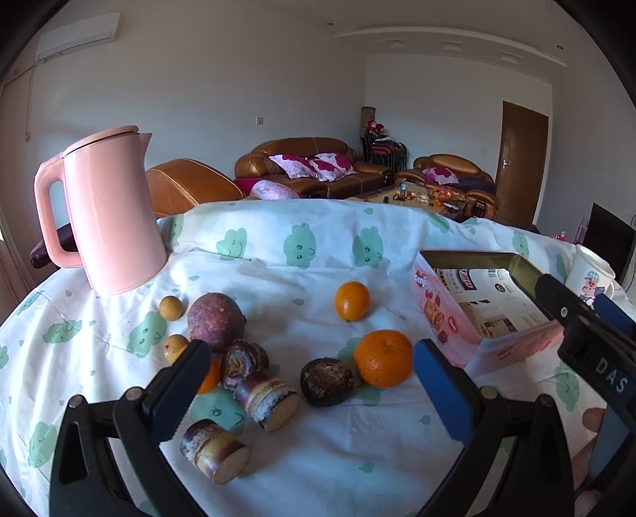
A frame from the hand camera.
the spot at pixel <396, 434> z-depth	0.131 m
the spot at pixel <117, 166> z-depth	0.203 m
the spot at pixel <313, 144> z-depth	2.874 m
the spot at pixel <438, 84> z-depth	2.800 m
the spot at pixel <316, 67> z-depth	2.614 m
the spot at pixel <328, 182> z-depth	2.404 m
